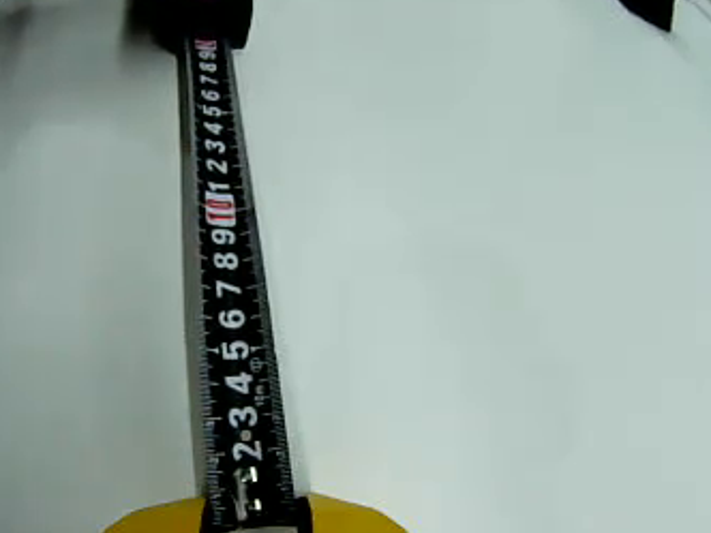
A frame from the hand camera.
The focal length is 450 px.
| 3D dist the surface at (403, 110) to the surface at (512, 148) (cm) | 5.3 |
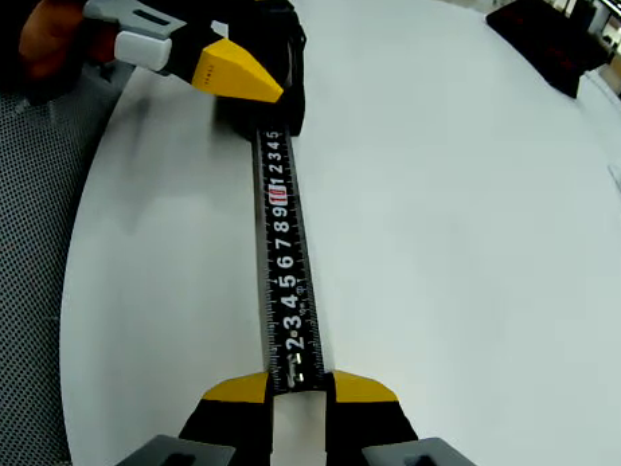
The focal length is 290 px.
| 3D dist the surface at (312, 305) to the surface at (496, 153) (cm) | 18.1 |
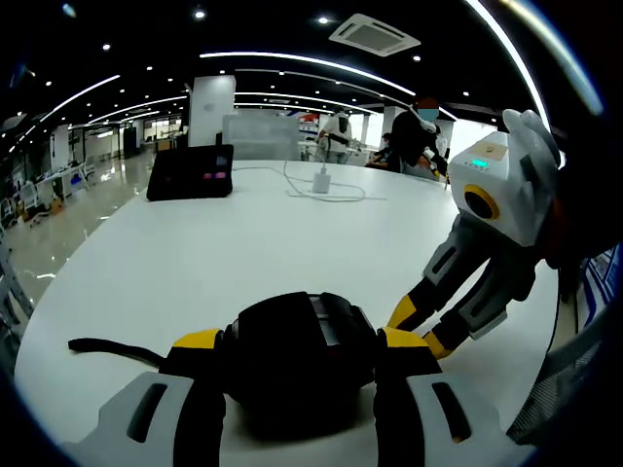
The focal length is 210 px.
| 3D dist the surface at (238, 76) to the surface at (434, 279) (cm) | 547.0 |
